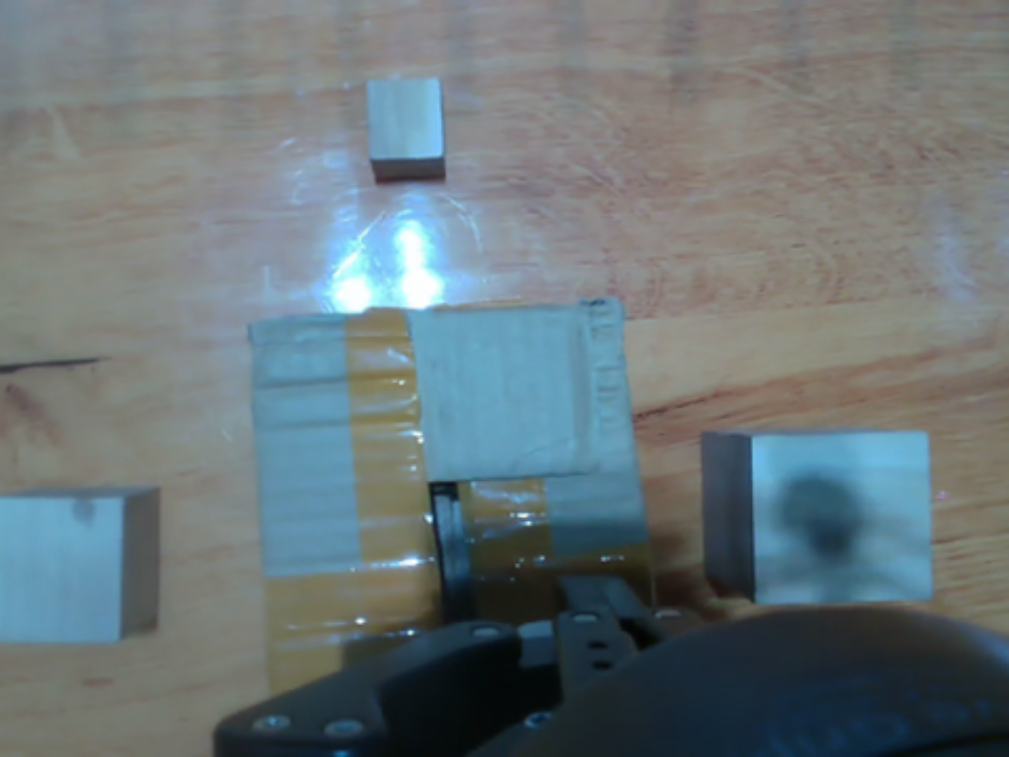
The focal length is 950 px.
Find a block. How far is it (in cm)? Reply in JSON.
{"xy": [68, 537], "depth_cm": 33.2}
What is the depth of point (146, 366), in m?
0.38
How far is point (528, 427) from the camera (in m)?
0.27
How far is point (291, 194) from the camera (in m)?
0.39
